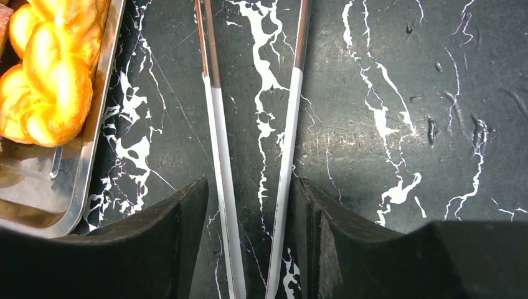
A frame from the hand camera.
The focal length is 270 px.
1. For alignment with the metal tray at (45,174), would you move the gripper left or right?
left
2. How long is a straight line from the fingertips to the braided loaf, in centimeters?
16.2
